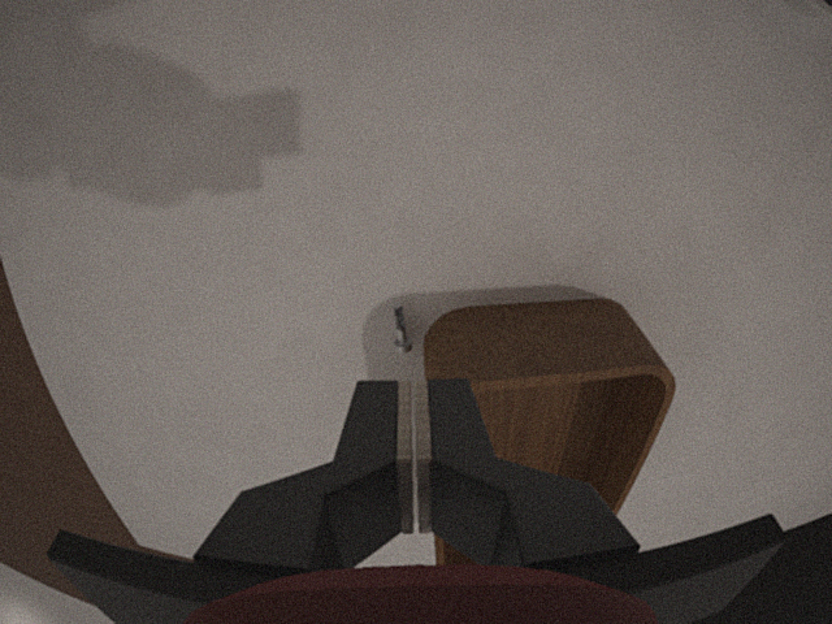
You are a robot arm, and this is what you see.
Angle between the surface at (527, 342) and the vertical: 0 deg
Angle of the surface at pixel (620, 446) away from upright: 0 deg
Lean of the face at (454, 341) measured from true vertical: 0 deg
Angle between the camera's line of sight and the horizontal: 57 deg
